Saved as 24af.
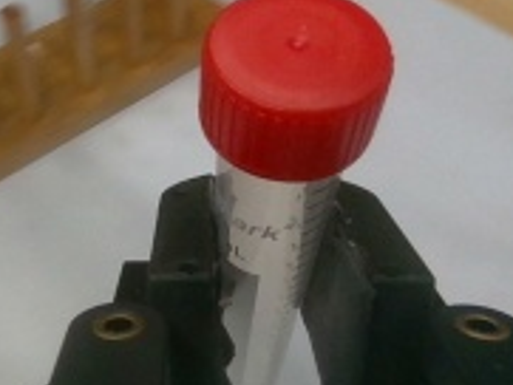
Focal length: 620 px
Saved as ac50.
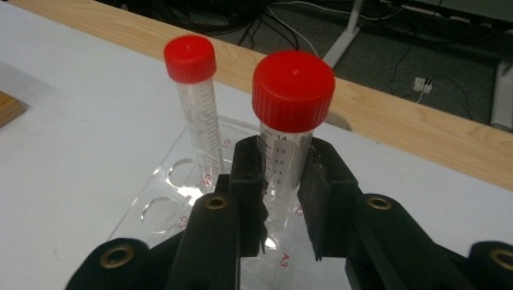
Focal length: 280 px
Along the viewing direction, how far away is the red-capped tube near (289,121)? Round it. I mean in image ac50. Approximately 2 in
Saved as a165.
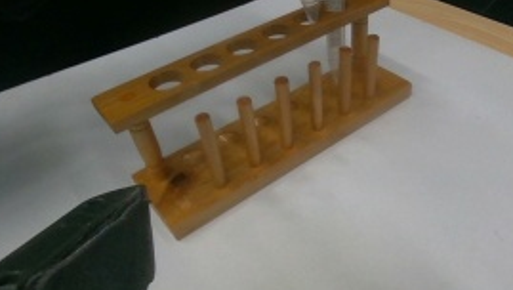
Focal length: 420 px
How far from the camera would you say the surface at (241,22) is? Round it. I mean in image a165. Approximately 21 in
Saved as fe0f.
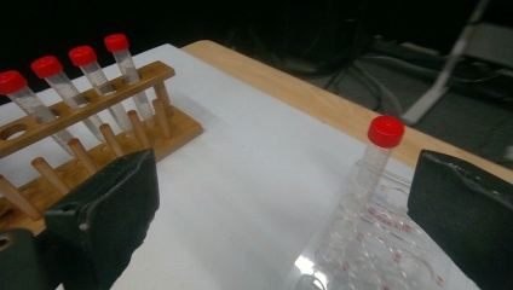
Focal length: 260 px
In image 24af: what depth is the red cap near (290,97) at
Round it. Approximately 2 in
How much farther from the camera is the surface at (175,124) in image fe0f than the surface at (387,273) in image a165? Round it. 4 in
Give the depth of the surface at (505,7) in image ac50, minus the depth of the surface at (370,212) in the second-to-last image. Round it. 34 in
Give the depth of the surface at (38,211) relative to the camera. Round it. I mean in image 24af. Approximately 11 in
